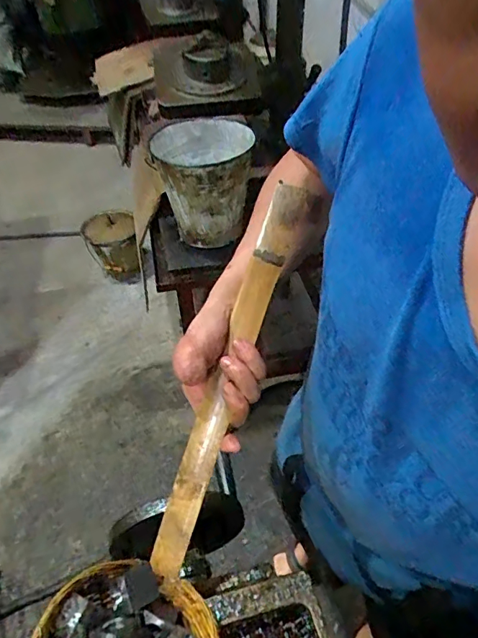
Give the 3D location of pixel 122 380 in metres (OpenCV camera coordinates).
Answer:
(-0.433, 0.228, 1.689)

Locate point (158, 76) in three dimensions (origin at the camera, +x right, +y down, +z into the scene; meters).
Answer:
(-0.233, -0.702, 1.322)

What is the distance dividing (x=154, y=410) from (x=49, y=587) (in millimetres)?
585

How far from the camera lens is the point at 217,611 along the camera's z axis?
0.419m

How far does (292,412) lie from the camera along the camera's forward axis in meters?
0.670

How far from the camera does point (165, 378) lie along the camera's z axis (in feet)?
5.536

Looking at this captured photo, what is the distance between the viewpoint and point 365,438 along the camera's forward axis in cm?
34.5

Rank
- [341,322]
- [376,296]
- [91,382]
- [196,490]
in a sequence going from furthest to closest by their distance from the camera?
[91,382]
[196,490]
[341,322]
[376,296]

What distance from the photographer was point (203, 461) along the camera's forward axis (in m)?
0.395

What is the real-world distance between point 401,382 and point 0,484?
4.921ft

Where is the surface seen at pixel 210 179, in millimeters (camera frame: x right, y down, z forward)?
(-62, -302, 988)

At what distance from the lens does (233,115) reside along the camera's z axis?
3.909ft

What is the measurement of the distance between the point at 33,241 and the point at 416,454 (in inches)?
91.00

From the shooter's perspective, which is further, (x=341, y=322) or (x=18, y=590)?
(x=18, y=590)

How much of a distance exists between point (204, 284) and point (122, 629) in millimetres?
913

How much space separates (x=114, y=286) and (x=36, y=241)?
0.558 m

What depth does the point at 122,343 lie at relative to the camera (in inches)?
71.45

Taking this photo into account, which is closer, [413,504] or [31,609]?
[413,504]

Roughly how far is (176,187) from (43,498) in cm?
102.7

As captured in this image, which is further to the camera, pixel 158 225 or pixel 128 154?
pixel 128 154

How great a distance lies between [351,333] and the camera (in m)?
0.316

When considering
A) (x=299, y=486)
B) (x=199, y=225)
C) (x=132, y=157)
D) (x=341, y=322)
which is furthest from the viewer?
(x=132, y=157)

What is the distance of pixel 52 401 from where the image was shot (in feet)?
5.426
